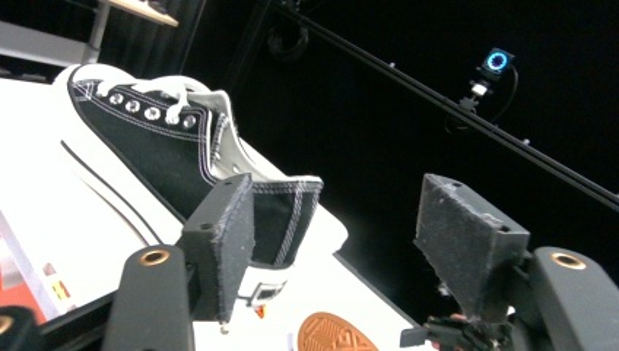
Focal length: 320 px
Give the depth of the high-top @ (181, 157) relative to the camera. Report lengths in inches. 7.5 inches
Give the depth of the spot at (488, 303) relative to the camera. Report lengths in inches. 3.0 inches
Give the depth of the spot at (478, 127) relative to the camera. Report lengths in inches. 44.0 inches
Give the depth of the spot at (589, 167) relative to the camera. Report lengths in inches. 40.4 inches
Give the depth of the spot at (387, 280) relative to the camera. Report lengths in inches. 55.2 inches
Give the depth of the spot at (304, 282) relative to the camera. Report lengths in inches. 19.8 inches
